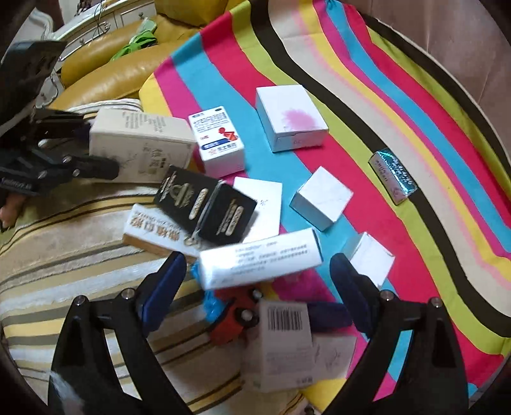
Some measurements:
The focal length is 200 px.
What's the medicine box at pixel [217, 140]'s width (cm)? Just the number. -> 3.9
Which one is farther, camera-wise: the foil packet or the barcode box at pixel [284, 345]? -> foil packet
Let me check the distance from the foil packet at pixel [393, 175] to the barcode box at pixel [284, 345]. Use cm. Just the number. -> 21.3
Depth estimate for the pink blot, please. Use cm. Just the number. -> 20.3
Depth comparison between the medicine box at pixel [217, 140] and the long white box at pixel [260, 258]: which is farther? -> medicine box
